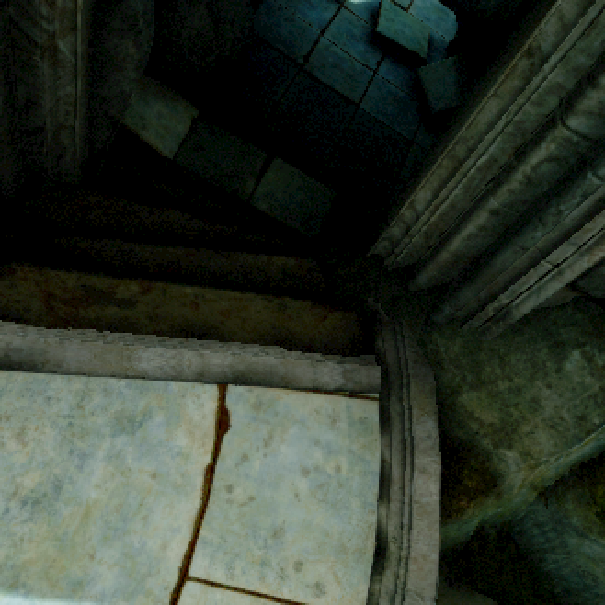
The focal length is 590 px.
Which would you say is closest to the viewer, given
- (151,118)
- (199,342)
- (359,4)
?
(199,342)

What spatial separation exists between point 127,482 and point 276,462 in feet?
3.21

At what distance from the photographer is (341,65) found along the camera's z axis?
809cm

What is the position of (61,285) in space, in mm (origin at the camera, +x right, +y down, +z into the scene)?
(-1620, -67, 4456)

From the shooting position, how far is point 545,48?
3390mm

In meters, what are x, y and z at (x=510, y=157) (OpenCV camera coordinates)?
(1.38, -0.93, 3.86)

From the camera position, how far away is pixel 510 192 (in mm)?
3821

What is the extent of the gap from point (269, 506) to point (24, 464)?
1494 millimetres

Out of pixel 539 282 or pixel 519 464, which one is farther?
pixel 519 464

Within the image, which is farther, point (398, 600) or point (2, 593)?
point (398, 600)

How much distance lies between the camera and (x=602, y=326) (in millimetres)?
3938

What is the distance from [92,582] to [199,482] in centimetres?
83

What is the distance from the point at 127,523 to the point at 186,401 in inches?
34.8

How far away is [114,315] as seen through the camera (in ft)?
14.7

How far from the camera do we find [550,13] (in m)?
3.25

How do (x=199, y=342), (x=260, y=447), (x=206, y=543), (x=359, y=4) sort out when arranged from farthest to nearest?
(x=359, y=4) → (x=199, y=342) → (x=260, y=447) → (x=206, y=543)

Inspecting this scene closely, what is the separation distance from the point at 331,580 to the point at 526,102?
3.32 meters

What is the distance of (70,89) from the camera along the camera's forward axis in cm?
450

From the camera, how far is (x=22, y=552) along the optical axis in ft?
11.3

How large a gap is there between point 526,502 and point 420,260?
2.33 m

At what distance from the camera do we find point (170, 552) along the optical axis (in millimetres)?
3658

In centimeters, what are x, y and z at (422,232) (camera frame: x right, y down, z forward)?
(96, -52, 461)
